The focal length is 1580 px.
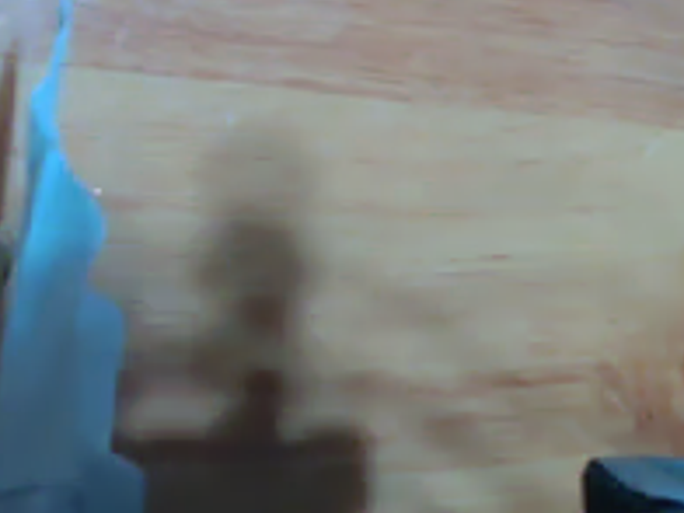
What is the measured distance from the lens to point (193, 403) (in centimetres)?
40.3

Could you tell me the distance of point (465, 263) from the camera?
1.383ft

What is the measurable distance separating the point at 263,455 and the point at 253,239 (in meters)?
0.055

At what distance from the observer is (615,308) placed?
435mm

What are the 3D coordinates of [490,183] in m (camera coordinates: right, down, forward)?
(0.038, -0.019, 0.422)

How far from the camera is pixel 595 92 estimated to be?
42.8cm

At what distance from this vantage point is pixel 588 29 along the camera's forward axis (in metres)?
0.426

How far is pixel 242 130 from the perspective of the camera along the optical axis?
0.400m

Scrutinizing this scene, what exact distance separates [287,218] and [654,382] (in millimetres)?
108

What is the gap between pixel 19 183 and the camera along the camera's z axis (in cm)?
38.4

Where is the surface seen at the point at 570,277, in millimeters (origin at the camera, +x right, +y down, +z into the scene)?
(58, 5, 431)

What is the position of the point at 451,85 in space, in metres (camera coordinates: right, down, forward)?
(0.028, -0.044, 0.416)

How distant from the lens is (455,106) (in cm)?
41.6

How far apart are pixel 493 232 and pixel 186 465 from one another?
0.327 feet

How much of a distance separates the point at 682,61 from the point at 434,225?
7.9cm

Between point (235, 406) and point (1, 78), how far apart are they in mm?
102

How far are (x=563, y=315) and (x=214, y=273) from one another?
0.307ft

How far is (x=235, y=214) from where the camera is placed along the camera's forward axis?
40.1 centimetres
